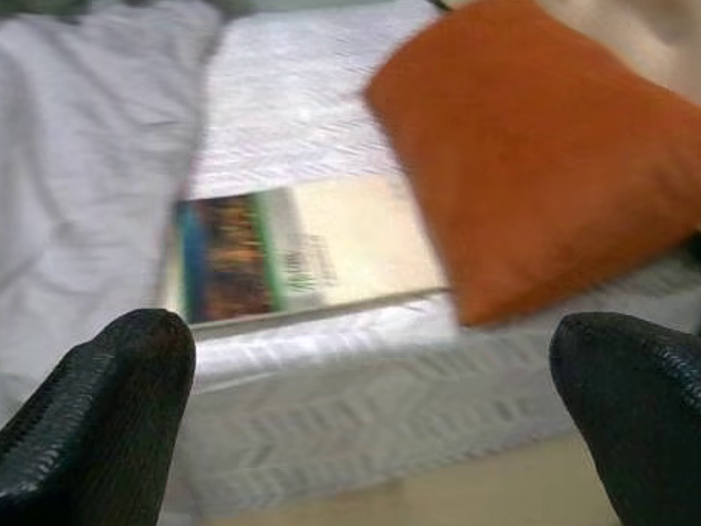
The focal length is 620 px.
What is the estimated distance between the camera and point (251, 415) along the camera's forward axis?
0.521 m

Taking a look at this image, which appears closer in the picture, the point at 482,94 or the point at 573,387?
the point at 573,387

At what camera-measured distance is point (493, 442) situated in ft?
1.954

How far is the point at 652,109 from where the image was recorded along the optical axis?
0.489 m

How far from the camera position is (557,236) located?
1.551 feet

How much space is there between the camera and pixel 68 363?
74mm

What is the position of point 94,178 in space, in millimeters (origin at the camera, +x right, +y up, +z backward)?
(-280, 92, -673)

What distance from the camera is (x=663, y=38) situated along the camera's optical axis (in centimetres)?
56.9

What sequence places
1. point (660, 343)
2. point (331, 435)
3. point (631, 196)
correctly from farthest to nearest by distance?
point (331, 435), point (631, 196), point (660, 343)

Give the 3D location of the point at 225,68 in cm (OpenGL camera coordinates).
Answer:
(-20.2, 31.2, -100.6)

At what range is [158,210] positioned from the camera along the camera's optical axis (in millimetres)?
605

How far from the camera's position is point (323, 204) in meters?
0.659

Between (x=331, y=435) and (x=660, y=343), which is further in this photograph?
(x=331, y=435)

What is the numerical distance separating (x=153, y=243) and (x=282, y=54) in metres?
0.580

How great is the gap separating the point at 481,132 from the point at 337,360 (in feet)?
0.794

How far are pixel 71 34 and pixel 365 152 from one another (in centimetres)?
62.4

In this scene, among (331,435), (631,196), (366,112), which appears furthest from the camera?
(366,112)

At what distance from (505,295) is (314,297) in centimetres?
16.3

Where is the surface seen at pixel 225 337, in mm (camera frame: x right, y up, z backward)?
(-104, -62, -512)

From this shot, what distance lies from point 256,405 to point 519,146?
309 millimetres

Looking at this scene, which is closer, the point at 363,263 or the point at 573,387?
the point at 573,387

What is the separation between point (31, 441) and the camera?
0.062 m

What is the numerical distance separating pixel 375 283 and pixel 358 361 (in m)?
0.076
